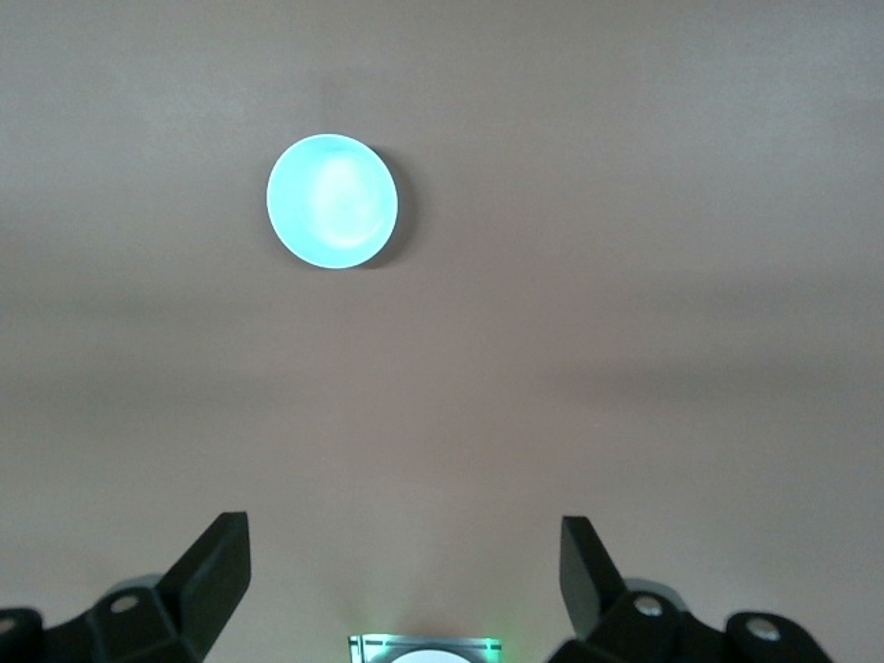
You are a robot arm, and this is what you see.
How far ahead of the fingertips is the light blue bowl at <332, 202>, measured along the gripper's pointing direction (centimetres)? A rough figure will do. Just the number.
38
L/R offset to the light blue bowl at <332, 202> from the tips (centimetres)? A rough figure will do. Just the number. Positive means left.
10
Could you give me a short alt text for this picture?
Gripper facing a round light blue object
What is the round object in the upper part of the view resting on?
It is resting on a plain greyish-beige surface.
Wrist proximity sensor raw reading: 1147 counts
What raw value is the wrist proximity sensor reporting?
1147 counts
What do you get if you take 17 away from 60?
Taking 17 away from 60 leaves 43.
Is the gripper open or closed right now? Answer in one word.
Open
